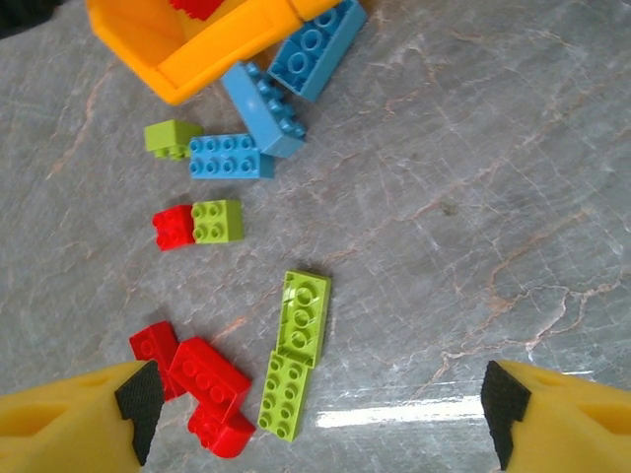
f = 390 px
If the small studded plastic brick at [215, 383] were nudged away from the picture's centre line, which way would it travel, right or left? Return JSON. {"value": "left"}
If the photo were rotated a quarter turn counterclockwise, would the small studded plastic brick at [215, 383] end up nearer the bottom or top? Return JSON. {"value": "bottom"}
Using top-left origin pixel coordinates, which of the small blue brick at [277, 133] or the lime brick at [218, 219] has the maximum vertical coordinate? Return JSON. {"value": "the lime brick"}
